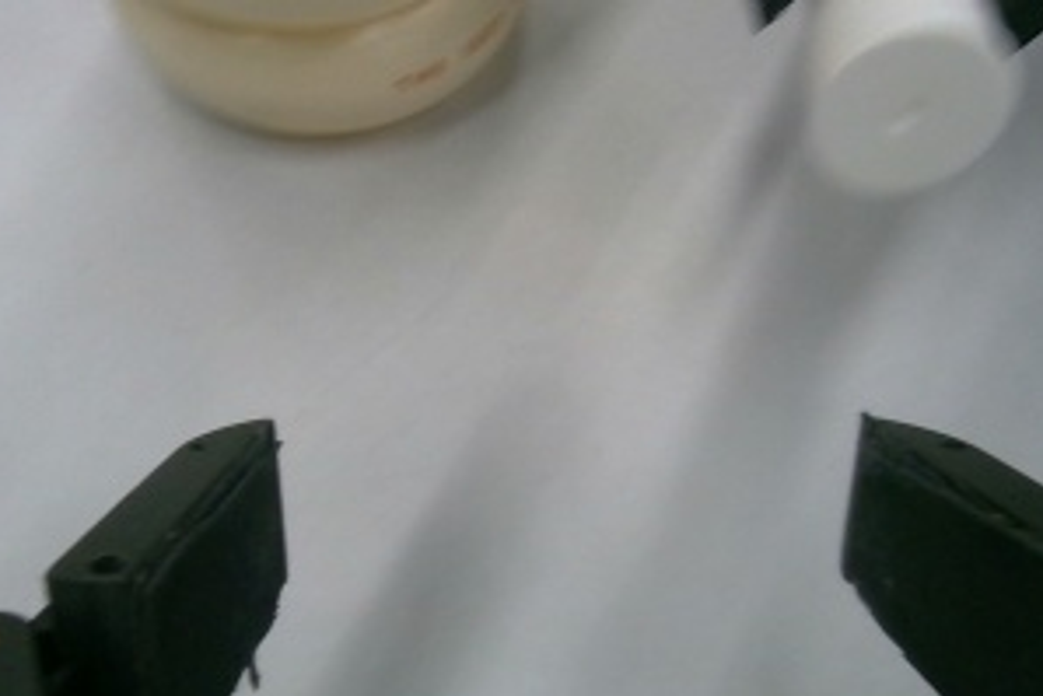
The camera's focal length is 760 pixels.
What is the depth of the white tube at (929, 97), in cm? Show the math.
Physical size ≈ 2.9 cm
Edge pixels: (810, 97), (1013, 97)
Size in pixels = 1013 − 810 = 203 px
Depth = focal length × physical size ÷ size in pixels = 760 × 2.9 ÷ 203 = 10.9 cm
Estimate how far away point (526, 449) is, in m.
0.17
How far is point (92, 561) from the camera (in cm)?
6.6
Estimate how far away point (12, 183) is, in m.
0.18
